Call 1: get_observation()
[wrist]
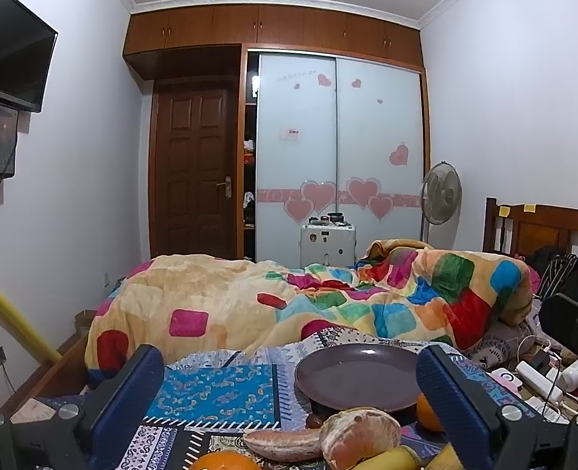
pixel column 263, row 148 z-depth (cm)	219
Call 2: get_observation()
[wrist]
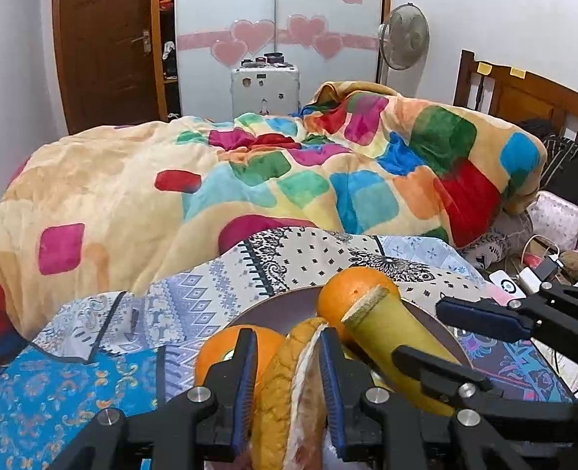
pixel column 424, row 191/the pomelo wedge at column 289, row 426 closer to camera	pomelo wedge at column 289, row 426
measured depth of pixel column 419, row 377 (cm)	12
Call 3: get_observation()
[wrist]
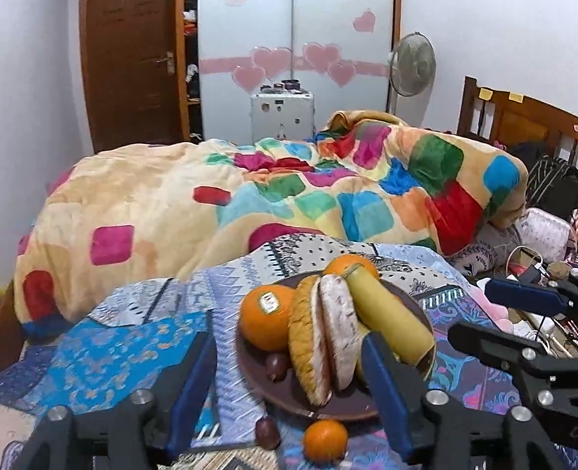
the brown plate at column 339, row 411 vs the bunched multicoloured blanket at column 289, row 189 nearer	brown plate
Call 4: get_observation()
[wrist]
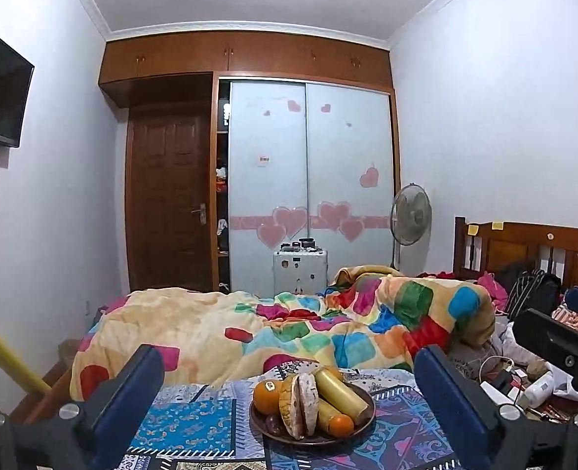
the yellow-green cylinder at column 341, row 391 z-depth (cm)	39
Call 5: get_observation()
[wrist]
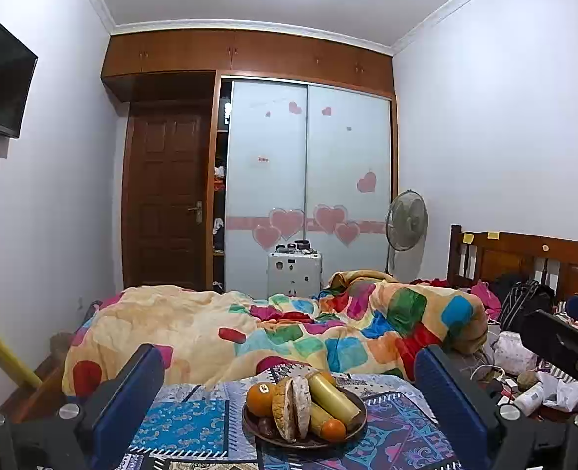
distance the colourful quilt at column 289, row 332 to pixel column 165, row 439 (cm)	57
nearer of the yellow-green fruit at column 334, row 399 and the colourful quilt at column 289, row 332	yellow-green fruit
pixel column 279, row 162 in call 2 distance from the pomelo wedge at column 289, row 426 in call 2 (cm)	53
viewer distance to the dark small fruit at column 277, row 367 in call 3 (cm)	24
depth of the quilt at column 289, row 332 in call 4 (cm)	88
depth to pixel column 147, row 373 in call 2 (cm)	20
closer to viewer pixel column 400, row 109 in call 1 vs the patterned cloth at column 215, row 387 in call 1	patterned cloth at column 215, row 387 in call 1
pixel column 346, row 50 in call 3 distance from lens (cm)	181
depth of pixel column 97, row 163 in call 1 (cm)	176
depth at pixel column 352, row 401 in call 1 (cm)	33
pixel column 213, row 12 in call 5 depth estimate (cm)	191
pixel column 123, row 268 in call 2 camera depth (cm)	36
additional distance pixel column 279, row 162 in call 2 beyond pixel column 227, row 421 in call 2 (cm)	52
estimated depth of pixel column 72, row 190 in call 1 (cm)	145
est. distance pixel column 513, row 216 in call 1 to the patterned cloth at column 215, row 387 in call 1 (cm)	172
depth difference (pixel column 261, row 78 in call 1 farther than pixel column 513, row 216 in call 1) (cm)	75
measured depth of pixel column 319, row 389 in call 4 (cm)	41
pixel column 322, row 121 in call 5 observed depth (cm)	233
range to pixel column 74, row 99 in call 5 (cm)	156
